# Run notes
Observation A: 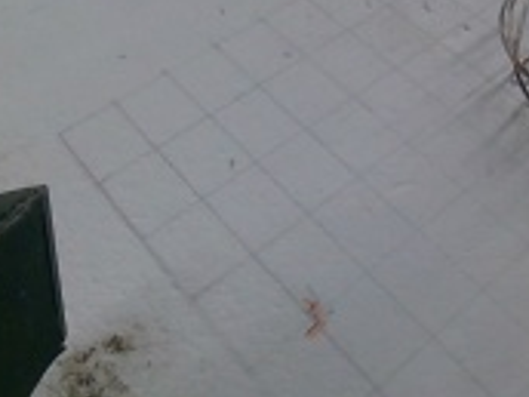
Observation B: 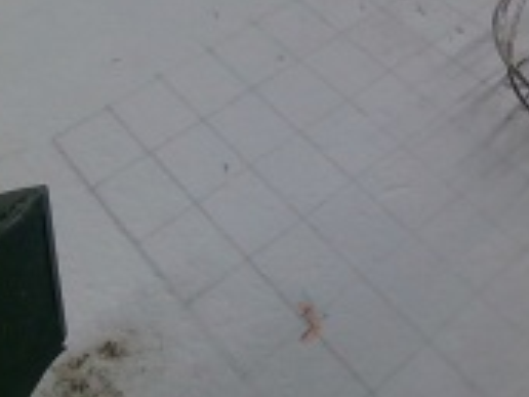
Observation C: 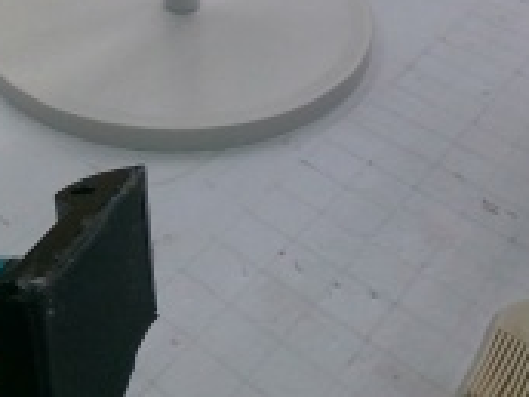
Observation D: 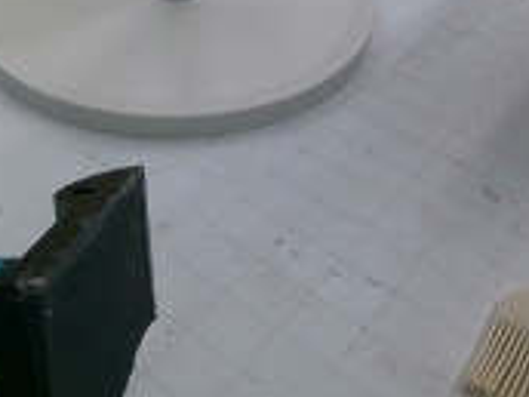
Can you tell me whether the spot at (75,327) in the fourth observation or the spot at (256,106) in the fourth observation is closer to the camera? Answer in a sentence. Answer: Looking at the spot at (75,327) in the fourth observation and the spot at (256,106) in the fourth observation, what sits nearer the lens is the spot at (75,327) in the fourth observation.
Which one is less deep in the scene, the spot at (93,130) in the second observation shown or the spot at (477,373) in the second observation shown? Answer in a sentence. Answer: Of the spot at (477,373) in the second observation shown and the spot at (93,130) in the second observation shown, the one nearer the lens is the spot at (477,373) in the second observation shown.
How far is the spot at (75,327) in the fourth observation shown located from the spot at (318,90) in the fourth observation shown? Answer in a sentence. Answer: The spot at (75,327) in the fourth observation shown and the spot at (318,90) in the fourth observation shown sit about 24.9 cm from each other.
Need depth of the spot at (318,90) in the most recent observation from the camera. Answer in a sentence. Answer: The distance between the lens and the spot at (318,90) in the most recent observation is 31.2 cm.
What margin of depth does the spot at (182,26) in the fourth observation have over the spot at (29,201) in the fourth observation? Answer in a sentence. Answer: The depth of the spot at (182,26) in the fourth observation exceeds that of the spot at (29,201) in the fourth observation by 6.9 cm.
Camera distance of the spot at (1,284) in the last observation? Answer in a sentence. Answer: The camera's distance to the spot at (1,284) in the last observation comes out to 6.9 cm.
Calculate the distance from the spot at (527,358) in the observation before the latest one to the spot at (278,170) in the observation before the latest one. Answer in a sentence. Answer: From the spot at (527,358) in the observation before the latest one to the spot at (278,170) in the observation before the latest one it is 12.8 cm.
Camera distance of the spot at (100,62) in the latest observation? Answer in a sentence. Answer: The camera is separated from the spot at (100,62) in the latest observation by 31.3 cm.
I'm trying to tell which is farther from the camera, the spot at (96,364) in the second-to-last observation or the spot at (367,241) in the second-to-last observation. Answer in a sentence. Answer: Of the spot at (96,364) in the second-to-last observation and the spot at (367,241) in the second-to-last observation, the one sitting further away is the spot at (367,241) in the second-to-last observation.
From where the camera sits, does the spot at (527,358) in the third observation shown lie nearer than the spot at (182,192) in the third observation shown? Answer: yes
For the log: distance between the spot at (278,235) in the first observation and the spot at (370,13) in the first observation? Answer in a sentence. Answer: As the crow flies, the spot at (278,235) in the first observation to the spot at (370,13) in the first observation is 9.5 cm.
